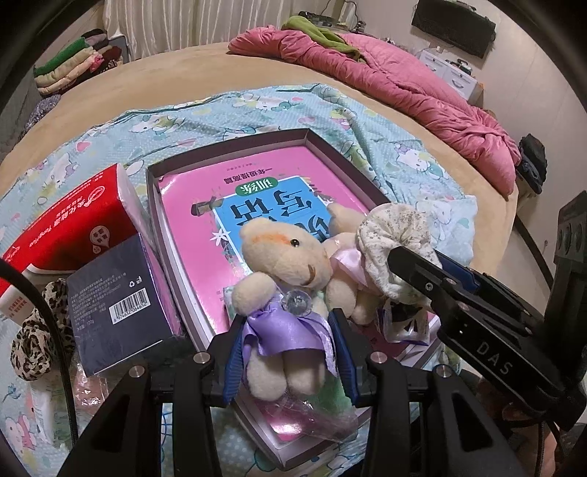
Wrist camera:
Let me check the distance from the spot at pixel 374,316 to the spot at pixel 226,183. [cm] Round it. 20
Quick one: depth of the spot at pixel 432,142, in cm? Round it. 44
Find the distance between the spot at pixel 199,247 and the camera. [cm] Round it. 19
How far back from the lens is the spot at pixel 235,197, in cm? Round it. 23
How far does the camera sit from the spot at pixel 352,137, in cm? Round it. 35
